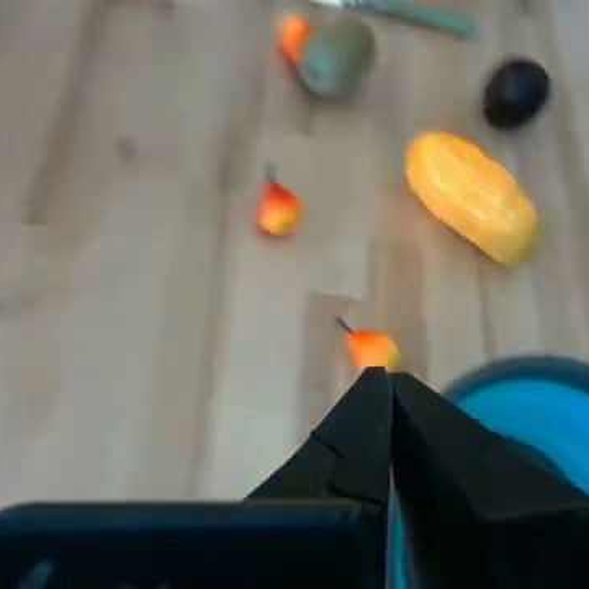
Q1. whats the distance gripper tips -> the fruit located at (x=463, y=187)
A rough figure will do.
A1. roughly 26cm

